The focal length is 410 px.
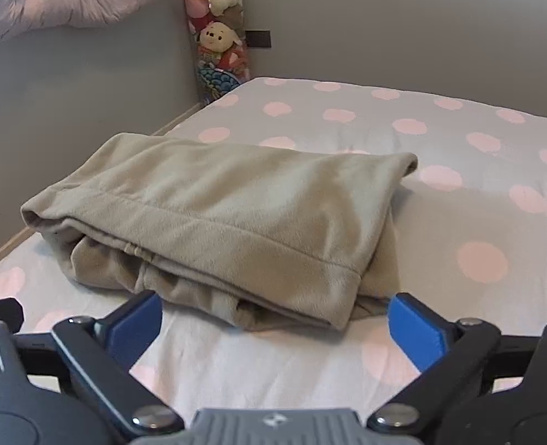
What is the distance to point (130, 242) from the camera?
1.522 ft

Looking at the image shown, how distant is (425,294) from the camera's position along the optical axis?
1.528 feet

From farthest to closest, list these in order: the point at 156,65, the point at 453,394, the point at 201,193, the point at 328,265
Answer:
the point at 156,65, the point at 201,193, the point at 328,265, the point at 453,394

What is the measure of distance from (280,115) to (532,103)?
1.173 metres

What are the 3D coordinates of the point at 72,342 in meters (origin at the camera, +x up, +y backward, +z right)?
(-0.027, -0.082, -0.044)

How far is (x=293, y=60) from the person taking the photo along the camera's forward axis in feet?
6.079

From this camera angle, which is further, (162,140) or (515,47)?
(515,47)

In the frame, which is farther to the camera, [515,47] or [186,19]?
[186,19]

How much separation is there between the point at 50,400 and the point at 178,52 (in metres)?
1.966

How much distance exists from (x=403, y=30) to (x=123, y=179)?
1.398 metres

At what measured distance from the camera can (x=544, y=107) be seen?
1360mm

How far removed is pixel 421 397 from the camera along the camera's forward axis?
0.212 ft

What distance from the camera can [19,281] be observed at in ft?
1.780

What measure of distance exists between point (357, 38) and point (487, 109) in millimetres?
968

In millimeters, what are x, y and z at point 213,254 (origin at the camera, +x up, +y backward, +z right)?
(-34, -435, -63)

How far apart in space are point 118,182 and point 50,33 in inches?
41.28

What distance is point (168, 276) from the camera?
18.45 inches

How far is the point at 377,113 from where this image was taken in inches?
33.14

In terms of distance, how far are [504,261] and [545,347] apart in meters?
0.483

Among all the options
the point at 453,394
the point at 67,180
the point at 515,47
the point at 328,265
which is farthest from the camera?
the point at 515,47

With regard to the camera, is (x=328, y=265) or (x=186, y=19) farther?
(x=186, y=19)

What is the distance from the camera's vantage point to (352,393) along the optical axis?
1.252 feet

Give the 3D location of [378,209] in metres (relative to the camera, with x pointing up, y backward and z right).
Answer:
(0.015, -0.473, 0.122)
